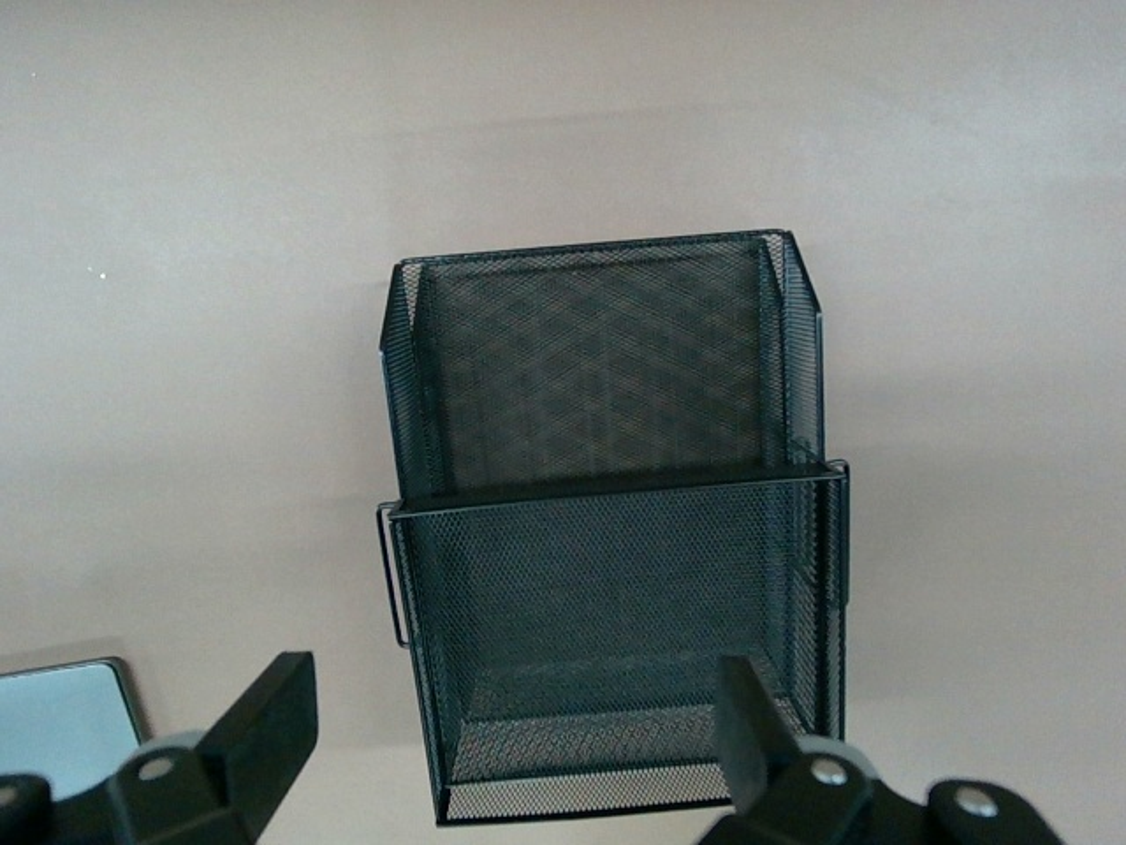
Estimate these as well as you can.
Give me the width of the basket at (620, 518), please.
around 0.251 m
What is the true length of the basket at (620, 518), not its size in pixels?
around 0.367 m
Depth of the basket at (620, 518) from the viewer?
around 0.516 m
